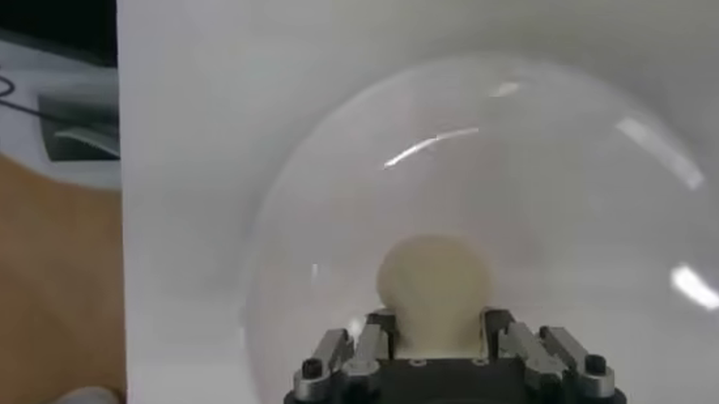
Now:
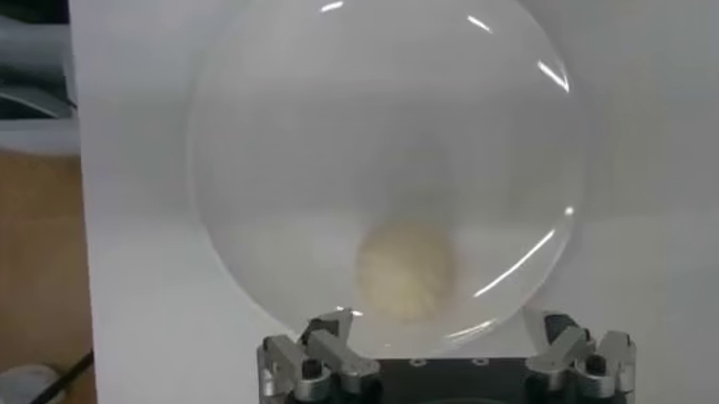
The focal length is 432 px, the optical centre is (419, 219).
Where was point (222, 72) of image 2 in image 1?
[285, 201]
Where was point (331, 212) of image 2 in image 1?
hidden
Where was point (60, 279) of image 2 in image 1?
[123, 306]
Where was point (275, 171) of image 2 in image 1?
[343, 318]
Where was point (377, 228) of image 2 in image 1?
hidden
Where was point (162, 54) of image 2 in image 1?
[217, 172]
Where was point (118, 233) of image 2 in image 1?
[161, 380]
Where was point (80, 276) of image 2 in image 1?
hidden
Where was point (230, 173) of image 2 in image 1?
[290, 320]
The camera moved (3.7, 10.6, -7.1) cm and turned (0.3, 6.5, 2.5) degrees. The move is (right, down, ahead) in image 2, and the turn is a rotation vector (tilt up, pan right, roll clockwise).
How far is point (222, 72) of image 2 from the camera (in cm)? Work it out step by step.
Match in image 1: (285, 201)
Lens distortion: small
With the camera's turn undone = (285, 201) rotated by (-0.3, -6.5, -2.5) degrees = (228, 210)
Parallax in y = 210 - 72 = 138 px
Pixels from centre = 210 - 219 = -9 px
Depth = (focal length * move down - pixels from centre * move ahead) / parallax = (432 * 10.6 - (-9) * (-7.1)) / 138 = (4579.2 - 63.9) / 138 = 4515.3 / 138 = 32.7 cm
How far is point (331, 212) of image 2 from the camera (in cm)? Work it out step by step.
Match in image 1: hidden, so can't triangulate
Estimated depth: about 35.0 cm
